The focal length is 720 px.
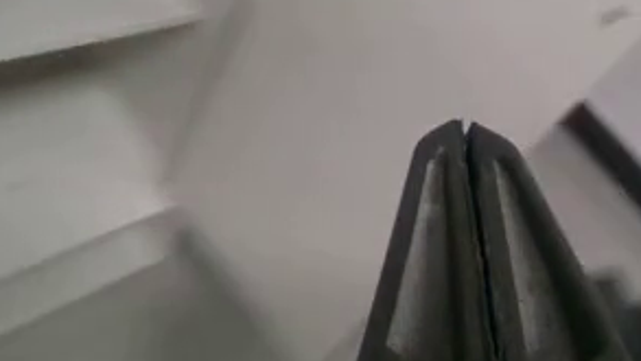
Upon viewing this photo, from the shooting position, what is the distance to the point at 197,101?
1.680ft

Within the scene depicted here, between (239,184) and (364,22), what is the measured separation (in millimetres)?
170

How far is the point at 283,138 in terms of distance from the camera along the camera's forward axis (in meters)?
0.48

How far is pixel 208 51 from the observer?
19.12 inches

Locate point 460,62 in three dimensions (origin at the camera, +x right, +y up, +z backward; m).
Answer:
(0.077, 0.065, -0.384)

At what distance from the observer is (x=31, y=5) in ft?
1.35

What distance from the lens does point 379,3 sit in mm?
395

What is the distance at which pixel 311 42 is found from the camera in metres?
0.43

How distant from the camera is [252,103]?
0.48 metres

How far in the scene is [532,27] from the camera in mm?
356

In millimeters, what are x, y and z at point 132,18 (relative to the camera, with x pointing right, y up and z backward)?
(-111, 97, -438)

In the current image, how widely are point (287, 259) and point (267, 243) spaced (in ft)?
0.06

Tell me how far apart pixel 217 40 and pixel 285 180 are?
102 mm

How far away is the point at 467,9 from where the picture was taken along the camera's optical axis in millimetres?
370

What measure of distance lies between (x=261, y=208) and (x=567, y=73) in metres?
0.24

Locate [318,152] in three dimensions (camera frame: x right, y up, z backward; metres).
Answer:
(-0.001, 0.019, -0.465)
